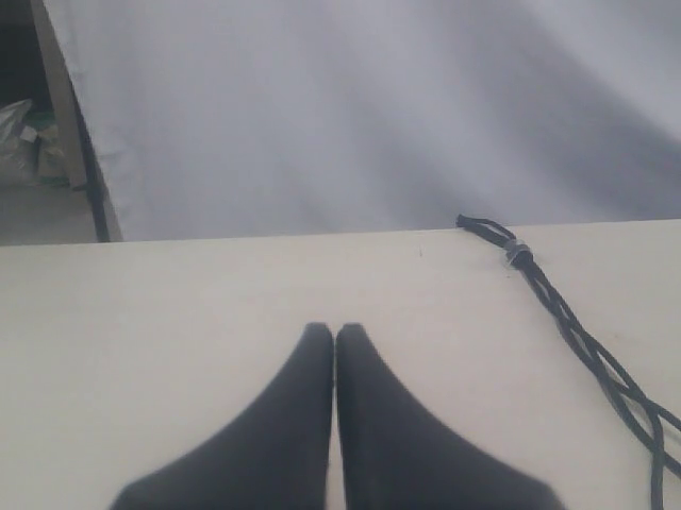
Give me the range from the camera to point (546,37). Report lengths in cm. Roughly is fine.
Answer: 76
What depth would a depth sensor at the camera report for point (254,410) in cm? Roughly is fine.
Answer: 8
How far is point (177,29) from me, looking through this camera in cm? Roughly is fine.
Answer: 66
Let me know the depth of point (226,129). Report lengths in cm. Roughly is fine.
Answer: 73
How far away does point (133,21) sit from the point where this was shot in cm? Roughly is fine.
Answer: 65
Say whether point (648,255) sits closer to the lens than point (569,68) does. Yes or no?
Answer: yes
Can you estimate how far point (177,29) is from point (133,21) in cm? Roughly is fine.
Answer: 5
